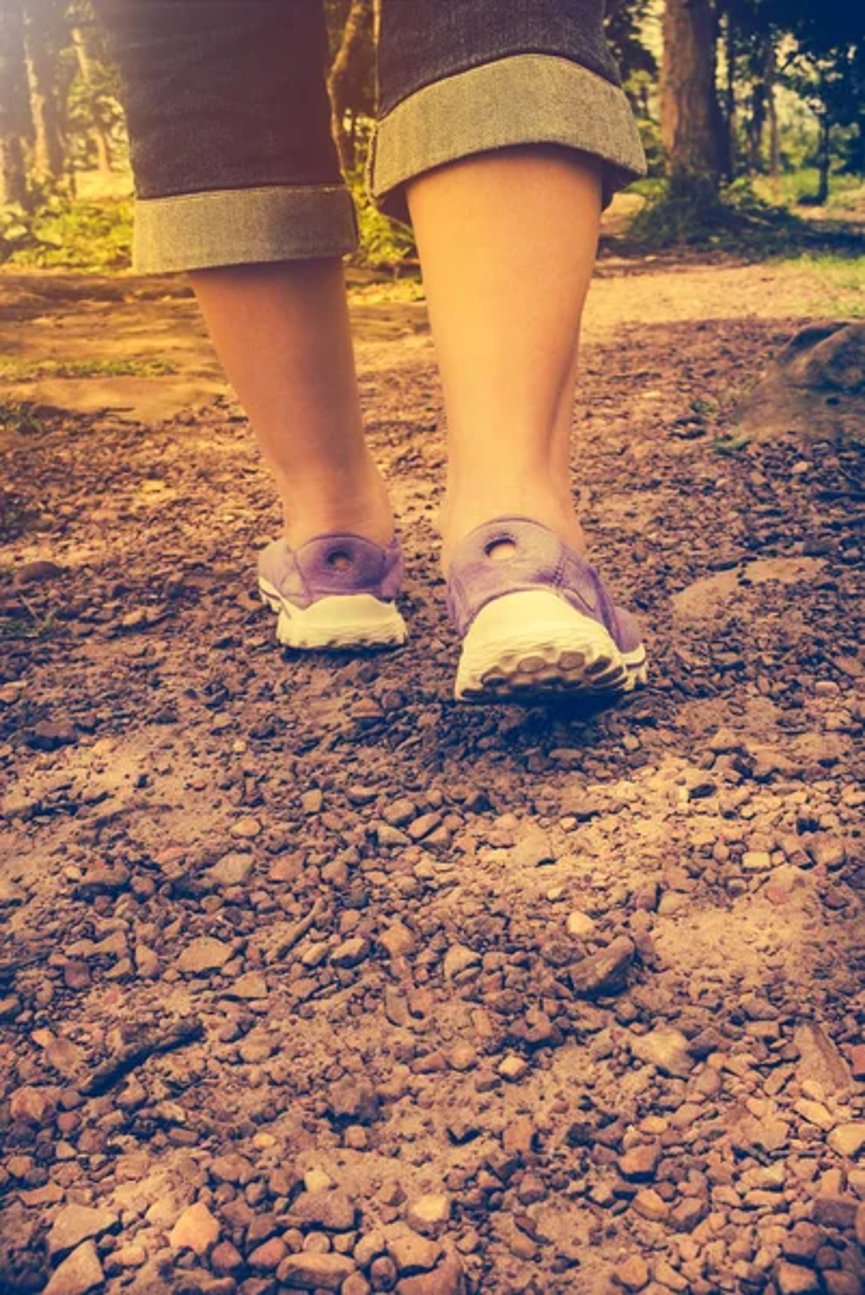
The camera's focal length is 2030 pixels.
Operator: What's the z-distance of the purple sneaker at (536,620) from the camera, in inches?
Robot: About 46.2 in from the camera.
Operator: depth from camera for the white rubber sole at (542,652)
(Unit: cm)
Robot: Around 116.8 cm.
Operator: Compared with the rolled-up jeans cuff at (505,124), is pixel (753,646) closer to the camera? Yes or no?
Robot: No.
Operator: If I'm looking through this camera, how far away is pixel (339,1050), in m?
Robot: Close to 1.070 m.
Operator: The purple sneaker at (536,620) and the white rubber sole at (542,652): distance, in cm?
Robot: About 2.0 cm, straight-line.
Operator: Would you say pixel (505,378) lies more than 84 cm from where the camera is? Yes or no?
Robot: Yes.
